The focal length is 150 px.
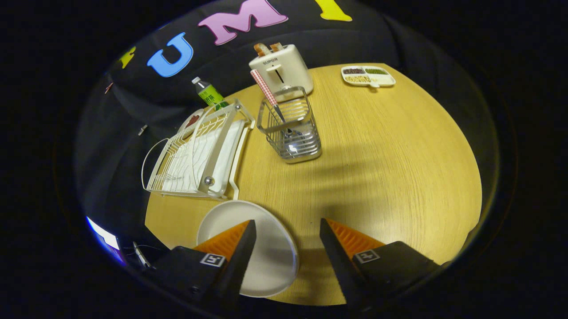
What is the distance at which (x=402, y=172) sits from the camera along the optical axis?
161 millimetres

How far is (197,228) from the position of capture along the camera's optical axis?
25.4 cm

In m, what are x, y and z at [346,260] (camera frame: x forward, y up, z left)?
(0.066, -0.068, -0.036)

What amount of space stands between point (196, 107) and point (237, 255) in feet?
3.172

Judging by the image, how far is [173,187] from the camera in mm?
374

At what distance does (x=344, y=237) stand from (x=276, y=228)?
11.4 centimetres

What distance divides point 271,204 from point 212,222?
0.407 ft

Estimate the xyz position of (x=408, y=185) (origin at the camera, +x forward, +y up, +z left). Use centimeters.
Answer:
(14.7, -3.2, -16.6)

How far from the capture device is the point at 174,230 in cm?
28.5

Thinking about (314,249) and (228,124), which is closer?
(314,249)

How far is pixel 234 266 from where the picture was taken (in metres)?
0.061

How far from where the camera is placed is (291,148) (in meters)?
0.215

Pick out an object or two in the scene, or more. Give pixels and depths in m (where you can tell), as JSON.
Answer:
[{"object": "wire basket", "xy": [290, 132]}, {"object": "wooden table", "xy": [390, 168], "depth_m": 0.172}, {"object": "divided snack tray", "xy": [368, 76], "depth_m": 0.279}, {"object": "green-labelled bottle", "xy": [209, 93], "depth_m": 0.383}, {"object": "cream toaster", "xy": [282, 68], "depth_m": 0.257}, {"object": "white dish rack", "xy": [199, 155], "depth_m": 0.387}]

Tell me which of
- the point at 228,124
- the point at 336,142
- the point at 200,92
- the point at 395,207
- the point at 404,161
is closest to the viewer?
the point at 395,207

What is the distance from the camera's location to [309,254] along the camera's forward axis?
0.155 metres

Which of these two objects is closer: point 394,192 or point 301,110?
point 394,192

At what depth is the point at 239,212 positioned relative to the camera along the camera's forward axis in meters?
0.220

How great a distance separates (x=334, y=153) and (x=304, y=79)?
229 millimetres
